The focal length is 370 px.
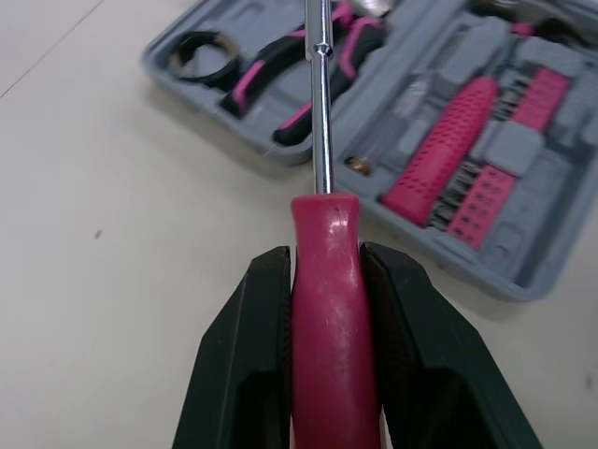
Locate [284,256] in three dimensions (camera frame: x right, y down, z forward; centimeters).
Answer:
(-0.3, 0.8, 8.9)

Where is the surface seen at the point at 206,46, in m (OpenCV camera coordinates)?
(-0.056, -0.111, 0.228)

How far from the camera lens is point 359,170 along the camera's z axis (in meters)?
0.19

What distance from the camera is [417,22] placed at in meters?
0.23

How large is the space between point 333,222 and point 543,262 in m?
0.13

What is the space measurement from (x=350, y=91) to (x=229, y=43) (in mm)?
83

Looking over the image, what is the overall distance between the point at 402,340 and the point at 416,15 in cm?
23.1

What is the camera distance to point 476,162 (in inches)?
7.46

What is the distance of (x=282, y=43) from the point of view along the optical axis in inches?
8.47

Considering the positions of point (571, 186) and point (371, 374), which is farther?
point (571, 186)

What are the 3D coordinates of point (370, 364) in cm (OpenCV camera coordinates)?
(1.5, 2.8, 7.4)

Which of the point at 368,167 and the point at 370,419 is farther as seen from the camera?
the point at 368,167

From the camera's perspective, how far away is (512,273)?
0.17m

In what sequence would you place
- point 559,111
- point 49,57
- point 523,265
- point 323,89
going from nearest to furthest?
point 323,89 < point 523,265 < point 559,111 < point 49,57

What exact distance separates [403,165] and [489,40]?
4.14 inches

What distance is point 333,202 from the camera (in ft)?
0.30

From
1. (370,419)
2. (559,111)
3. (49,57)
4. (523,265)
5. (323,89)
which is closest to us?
(370,419)

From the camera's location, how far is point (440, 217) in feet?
0.58

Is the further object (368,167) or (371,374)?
(368,167)

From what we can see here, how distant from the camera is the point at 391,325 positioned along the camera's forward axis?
68 millimetres

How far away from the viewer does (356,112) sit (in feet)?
0.65

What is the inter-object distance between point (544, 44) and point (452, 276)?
15.7cm

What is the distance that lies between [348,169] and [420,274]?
0.12 metres
